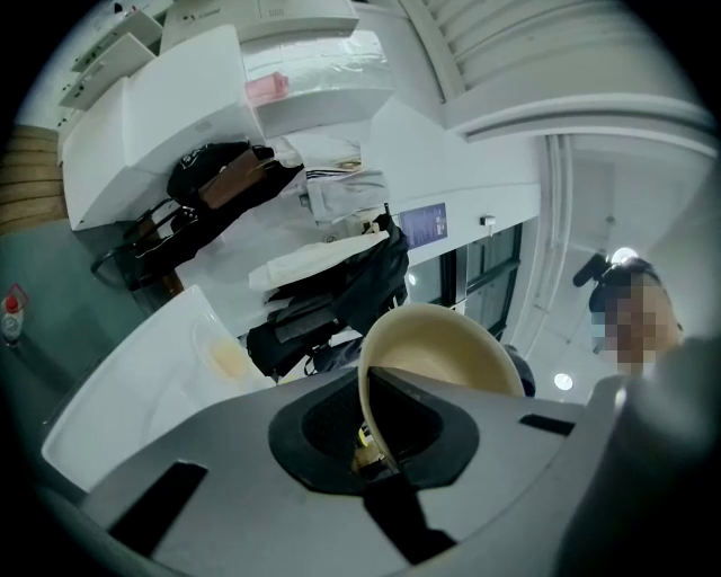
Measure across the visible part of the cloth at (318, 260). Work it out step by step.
True size ~ 11.8 cm
Endpoints: (312, 244), (322, 270)
Apparent size = sqrt((322 - 312)**2 + (270 - 244)**2) = 28 px
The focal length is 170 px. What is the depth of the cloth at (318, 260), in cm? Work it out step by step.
Depth = focal length * true size / apparent size = 170 * 11.8 / 28 = 71.6 cm
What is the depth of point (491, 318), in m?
3.17
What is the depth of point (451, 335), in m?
0.13
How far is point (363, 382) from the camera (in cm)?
9.3
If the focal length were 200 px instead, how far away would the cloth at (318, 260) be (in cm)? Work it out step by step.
Depth = focal length * true size / apparent size = 200 * 11.8 / 28 = 84.3 cm
